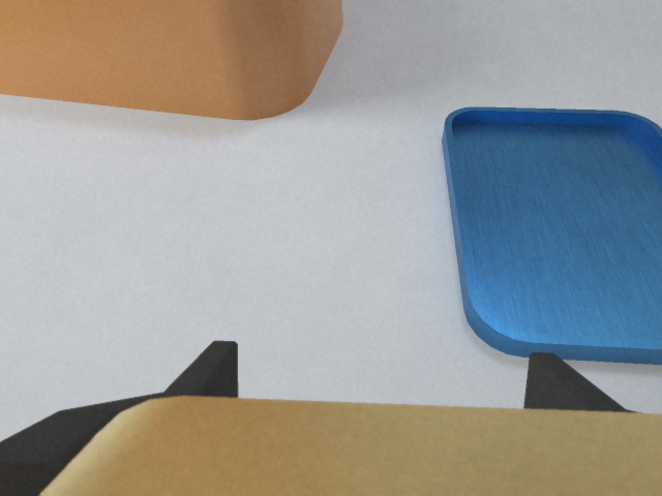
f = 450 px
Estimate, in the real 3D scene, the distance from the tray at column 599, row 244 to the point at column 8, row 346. 9.8 inches.
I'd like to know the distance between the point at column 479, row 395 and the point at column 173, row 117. 9.3 inches.
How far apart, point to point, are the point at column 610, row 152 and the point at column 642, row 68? 4.6 inches.
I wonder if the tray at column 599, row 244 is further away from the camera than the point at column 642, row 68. No.
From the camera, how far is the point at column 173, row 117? 11.2 inches.
